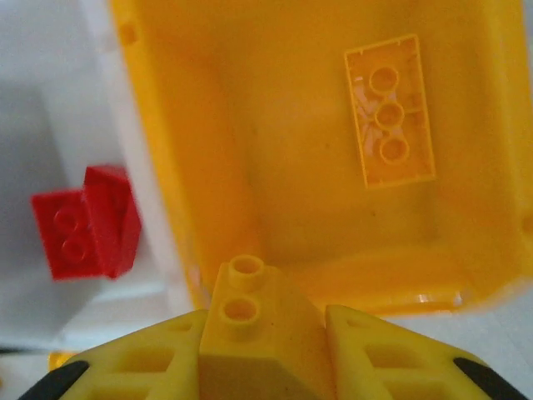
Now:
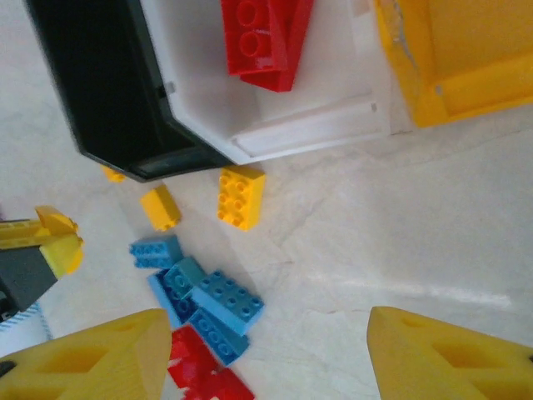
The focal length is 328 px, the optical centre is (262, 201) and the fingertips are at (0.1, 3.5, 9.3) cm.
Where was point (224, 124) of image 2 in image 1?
[48, 321]
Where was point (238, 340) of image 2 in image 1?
out of view
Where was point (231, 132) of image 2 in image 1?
[58, 324]
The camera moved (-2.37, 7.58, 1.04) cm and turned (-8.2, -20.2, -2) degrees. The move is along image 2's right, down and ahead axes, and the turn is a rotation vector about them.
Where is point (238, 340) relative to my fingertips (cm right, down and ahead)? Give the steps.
Match in image 1: out of view, so can't triangulate
Estimated depth ≈ 33.4 cm
Right of the camera ≈ -2.5 cm
Down from the camera ≈ 14.3 cm
Offset = (right, down, depth) - fingertips = (-2.5, 14.3, 33.4) - (0.1, 3.5, 9.3) = (-2.6, 10.8, 24.1) cm
Would the fingertips close on that exact spot? no
